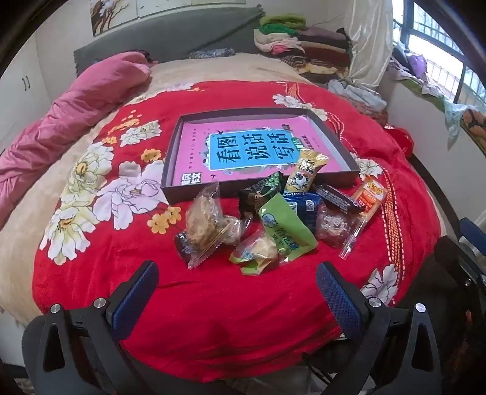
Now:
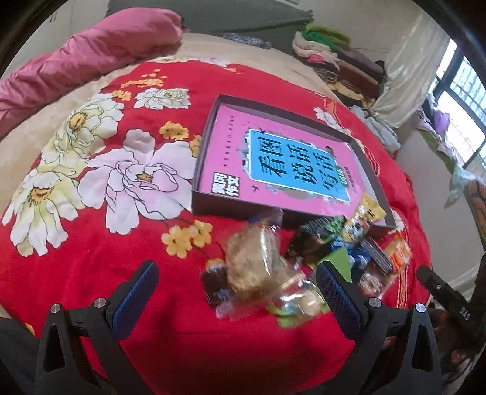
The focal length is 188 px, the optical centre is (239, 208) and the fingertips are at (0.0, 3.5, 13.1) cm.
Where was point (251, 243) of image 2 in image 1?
[195, 207]
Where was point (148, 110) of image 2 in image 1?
[130, 146]
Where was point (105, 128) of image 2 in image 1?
[103, 167]
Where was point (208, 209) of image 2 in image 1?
[177, 198]
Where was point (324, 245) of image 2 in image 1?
[264, 198]
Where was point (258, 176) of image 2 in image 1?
[216, 166]
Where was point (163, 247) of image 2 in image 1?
[149, 229]
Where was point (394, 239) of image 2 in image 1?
[364, 182]
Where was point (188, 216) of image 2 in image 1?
[163, 205]
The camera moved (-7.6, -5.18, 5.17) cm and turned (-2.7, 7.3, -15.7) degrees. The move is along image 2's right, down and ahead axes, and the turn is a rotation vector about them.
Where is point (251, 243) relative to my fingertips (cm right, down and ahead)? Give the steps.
In image 1: (195, 207)
Lens distortion: small
Corrected for the turn = (195, 207) rotated by (2.7, -7.3, 15.7) degrees = (172, 182)
Parallax in x = 172 - 251 = -79 px
Pixels from centre = 172 - 239 = -67 px
Depth = (focal length * move right - pixels from centre * move ahead) / parallax = (188 * (-7.6) - (-67) * 5.17) / (-79) = (-1428.8 - (-346.39)) / (-79) = -1082.41 / (-79) = 13.7 cm
Right of the camera = (x - centre x) * depth / focal length = (251 - 239) * 13.7 / 188 = 0.9 cm
Down from the camera = (y - centre y) * depth / focal length = (243 - 208) * 13.7 / 188 = 2.6 cm
From the fingertips = (right, down, depth) - fingertips = (0.9, 2.6, 13.7) - (0.0, 3.5, 13.1) = (0.9, -0.9, 0.6) cm
If I closed now, would that point be between the fingertips? maybe
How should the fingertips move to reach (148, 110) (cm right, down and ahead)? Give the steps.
In image 1: (130, 146)
Lens distortion: too large to triangulate
Depth by eye ~ 23.2 cm
Right of the camera ~ -13.7 cm
Down from the camera ~ -14.8 cm
From the fingertips = (right, down, depth) - fingertips = (-13.7, -14.8, 23.2) - (0.0, 3.5, 13.1) = (-13.7, -18.3, 10.1) cm
If I closed now, would that point be between the fingertips? no
